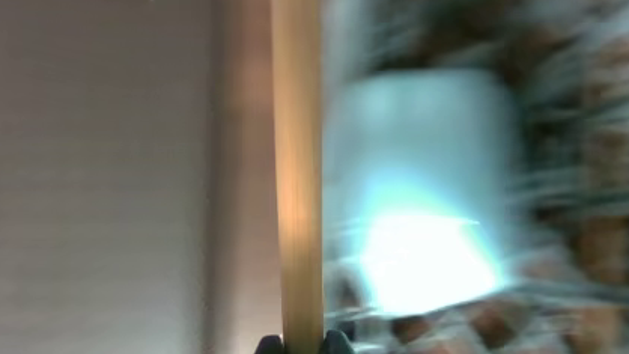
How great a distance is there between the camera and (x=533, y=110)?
31.9 cm

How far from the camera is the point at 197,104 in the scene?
313mm

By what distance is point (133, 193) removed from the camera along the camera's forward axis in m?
0.303

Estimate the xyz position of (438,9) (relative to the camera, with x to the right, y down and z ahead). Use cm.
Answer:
(8.0, -10.7, 31.9)

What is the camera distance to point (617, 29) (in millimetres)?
324

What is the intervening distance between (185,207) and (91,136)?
2.97 inches

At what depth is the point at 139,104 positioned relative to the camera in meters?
0.311

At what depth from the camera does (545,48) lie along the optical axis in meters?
0.323

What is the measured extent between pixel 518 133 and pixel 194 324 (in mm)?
237

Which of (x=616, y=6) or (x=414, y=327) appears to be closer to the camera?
(x=414, y=327)

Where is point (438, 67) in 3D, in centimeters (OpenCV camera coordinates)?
(7.9, -7.0, 31.4)

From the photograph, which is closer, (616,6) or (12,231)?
(12,231)

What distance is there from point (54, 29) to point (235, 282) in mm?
200

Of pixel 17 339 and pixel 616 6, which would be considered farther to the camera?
pixel 616 6

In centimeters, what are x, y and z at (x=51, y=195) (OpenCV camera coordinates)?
(-16.3, 1.1, 29.9)

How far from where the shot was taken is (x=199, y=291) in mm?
296

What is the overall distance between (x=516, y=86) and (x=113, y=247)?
27.5cm

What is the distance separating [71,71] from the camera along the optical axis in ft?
1.022

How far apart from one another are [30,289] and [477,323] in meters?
0.274

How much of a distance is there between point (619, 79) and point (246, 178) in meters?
0.251

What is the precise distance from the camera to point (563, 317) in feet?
0.998
